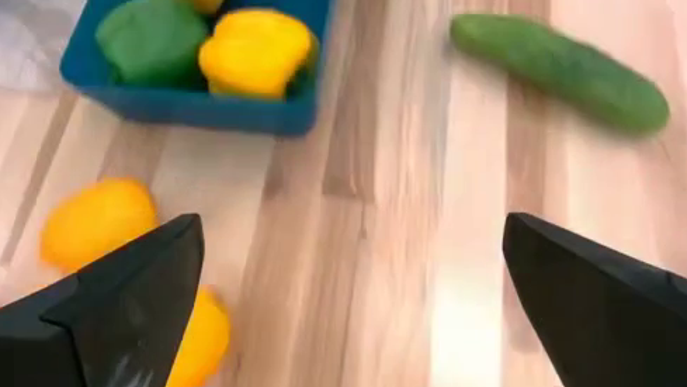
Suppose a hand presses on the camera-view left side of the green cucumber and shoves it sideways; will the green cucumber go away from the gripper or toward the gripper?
away from the gripper

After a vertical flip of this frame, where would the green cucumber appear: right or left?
right

